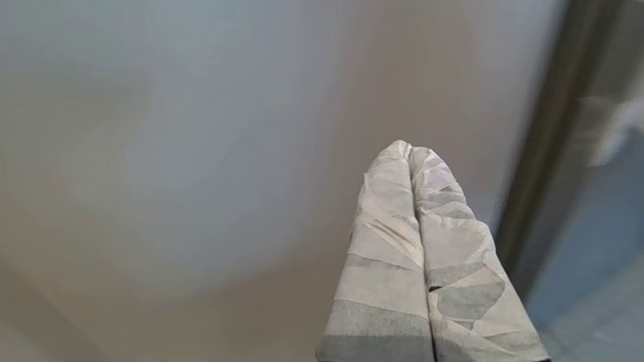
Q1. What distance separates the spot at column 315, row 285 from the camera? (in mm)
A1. approx. 524 millimetres

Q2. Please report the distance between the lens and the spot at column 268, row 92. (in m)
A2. approx. 0.327 metres

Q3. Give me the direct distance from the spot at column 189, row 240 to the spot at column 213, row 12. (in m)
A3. approx. 0.200 metres

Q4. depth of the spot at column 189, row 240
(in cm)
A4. approx. 39.5 centimetres

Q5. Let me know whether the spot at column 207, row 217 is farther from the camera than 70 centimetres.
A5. nope

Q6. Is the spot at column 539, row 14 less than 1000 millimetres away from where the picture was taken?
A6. yep

